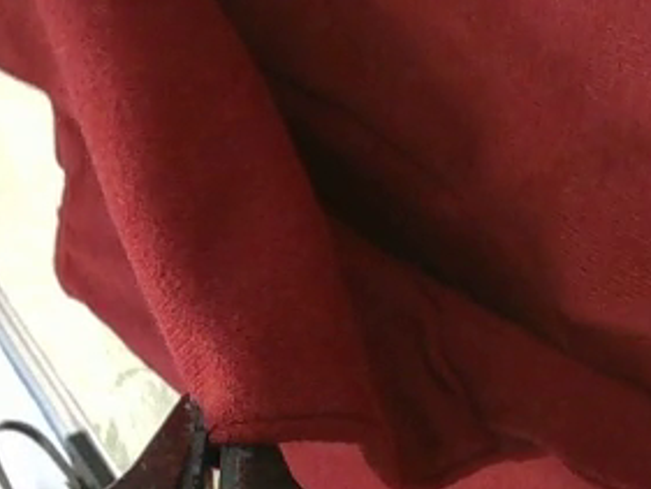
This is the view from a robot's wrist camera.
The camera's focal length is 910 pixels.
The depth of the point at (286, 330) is 0.131 m.
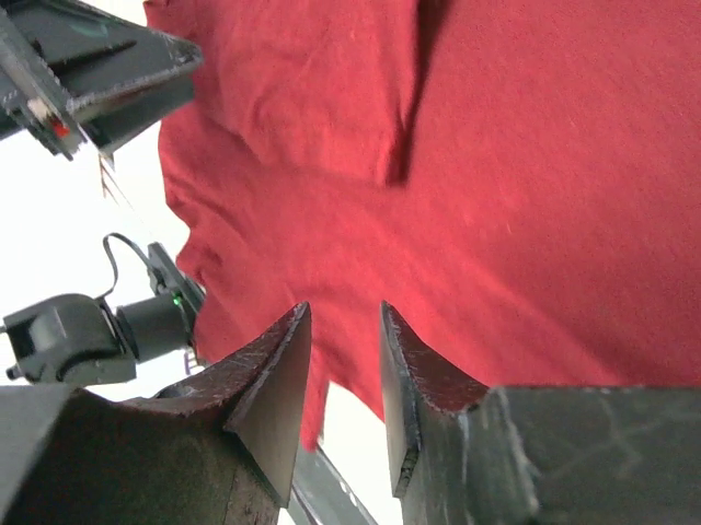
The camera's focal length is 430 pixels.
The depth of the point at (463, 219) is 0.171 m.
